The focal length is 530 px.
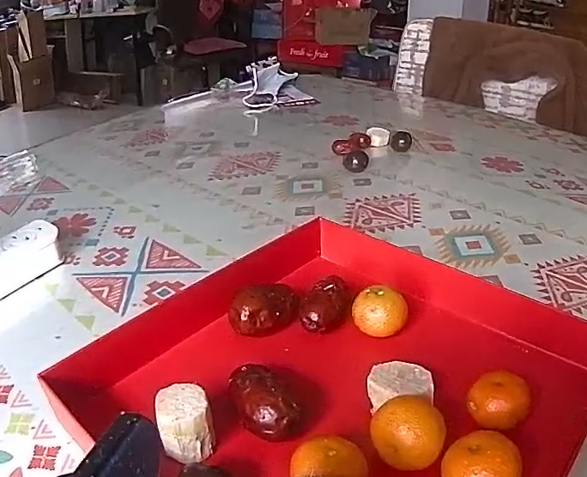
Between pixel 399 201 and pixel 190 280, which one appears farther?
pixel 399 201

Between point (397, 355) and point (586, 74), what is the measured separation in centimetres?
82.9

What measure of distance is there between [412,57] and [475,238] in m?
0.74

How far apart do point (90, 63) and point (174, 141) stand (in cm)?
397.0

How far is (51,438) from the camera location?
25.8cm

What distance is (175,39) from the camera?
3409mm

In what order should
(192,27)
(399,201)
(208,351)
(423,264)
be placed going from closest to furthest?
(208,351), (423,264), (399,201), (192,27)

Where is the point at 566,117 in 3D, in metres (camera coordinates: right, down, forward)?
(0.509, -0.238, 0.887)

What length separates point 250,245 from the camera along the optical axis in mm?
434

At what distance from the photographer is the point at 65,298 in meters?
0.38

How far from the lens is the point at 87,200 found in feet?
1.74

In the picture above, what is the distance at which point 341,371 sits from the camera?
29.8cm

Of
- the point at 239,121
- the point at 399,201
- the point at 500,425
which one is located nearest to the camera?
the point at 500,425

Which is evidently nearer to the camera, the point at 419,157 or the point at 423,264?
the point at 423,264

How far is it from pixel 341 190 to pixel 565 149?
0.36 meters

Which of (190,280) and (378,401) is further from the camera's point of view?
(190,280)

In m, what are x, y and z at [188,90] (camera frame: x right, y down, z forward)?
(-0.756, -1.027, 3.557)

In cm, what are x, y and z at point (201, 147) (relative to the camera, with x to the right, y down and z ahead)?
(-11.8, -11.4, 65.6)

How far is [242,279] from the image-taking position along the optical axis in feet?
1.15

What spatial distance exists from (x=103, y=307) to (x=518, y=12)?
3808 millimetres

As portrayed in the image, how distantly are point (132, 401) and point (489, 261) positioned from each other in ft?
0.94

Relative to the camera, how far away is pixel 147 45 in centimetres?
357.6

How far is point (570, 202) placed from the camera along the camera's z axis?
1.650 ft
